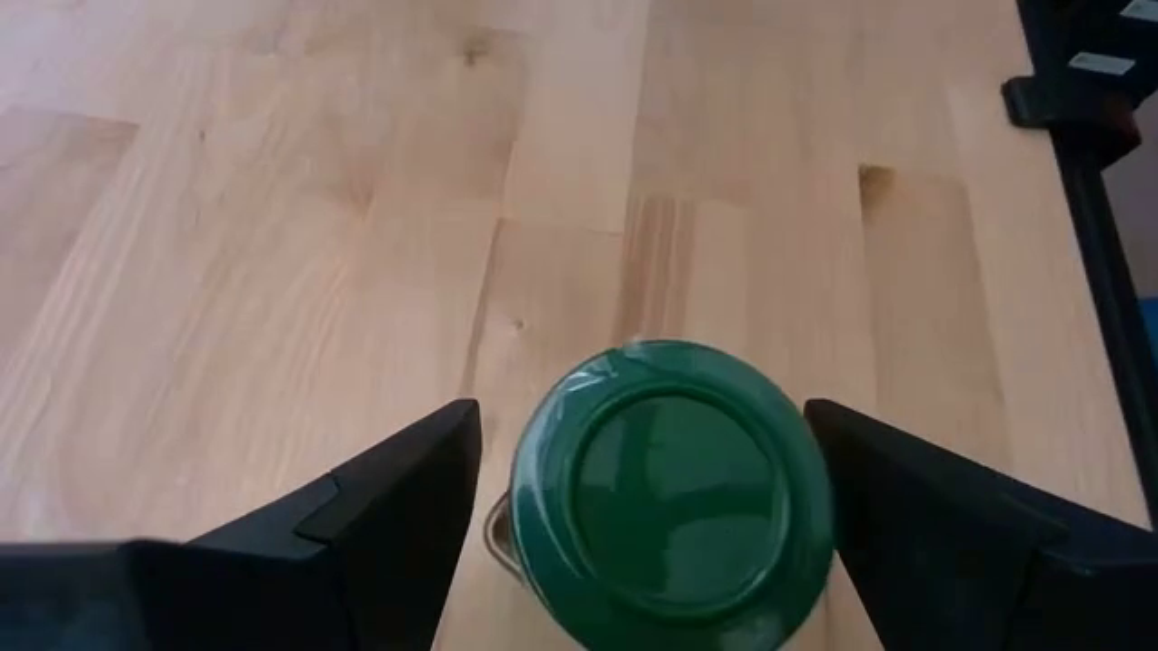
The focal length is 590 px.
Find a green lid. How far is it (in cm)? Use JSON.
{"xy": [673, 503], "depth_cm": 8.2}
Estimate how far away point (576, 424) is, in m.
0.086
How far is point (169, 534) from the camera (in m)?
0.165
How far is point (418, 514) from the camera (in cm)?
7.8
